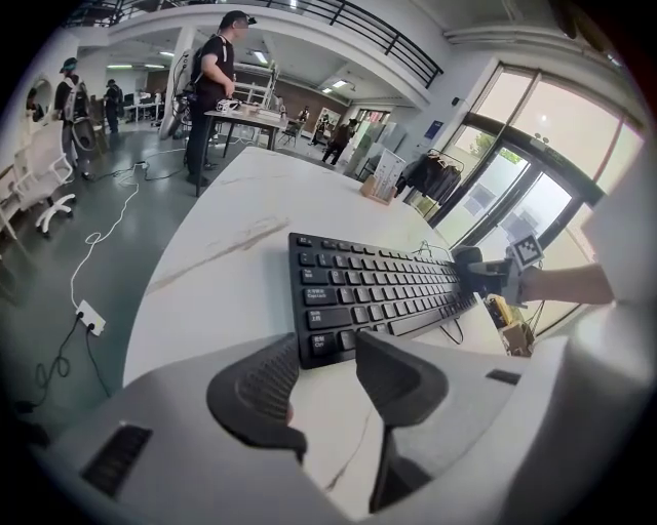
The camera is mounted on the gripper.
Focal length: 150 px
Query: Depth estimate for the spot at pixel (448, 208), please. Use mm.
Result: around 2370 millimetres
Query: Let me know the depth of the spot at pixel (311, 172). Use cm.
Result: around 37.9 centimetres
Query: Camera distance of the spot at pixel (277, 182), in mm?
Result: around 272 millimetres
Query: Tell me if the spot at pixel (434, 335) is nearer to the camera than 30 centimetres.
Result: yes
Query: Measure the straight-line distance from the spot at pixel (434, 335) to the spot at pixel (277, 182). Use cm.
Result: around 36.9 centimetres
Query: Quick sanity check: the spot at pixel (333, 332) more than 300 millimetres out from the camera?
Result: no
